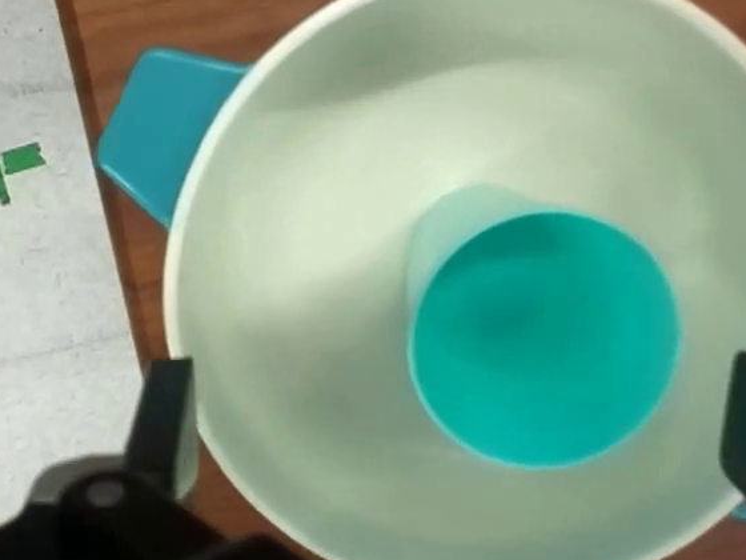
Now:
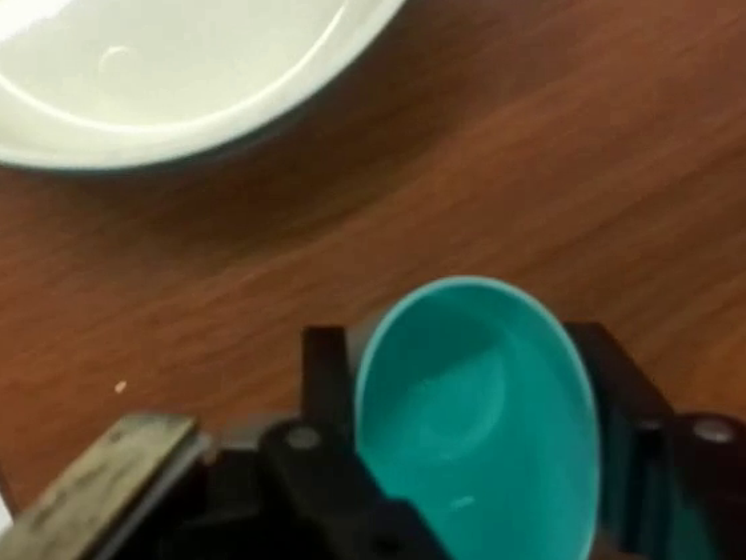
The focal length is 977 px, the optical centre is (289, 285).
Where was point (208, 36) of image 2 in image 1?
hidden
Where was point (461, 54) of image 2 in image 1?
hidden
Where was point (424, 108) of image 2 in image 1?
hidden
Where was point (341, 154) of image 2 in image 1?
hidden
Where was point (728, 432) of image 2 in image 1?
on the gripper
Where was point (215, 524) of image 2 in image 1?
on the gripper
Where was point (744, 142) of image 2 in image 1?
out of view
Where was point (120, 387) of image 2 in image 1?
out of view
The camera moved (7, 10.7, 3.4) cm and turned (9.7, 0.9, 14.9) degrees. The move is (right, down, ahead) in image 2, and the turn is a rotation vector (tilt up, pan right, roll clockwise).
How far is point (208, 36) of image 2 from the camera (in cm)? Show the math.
In image 1: hidden, so can't triangulate
Estimated depth ~ 21.0 cm
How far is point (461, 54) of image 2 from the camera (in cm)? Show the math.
In image 1: hidden, so can't triangulate
Estimated depth ~ 21.5 cm
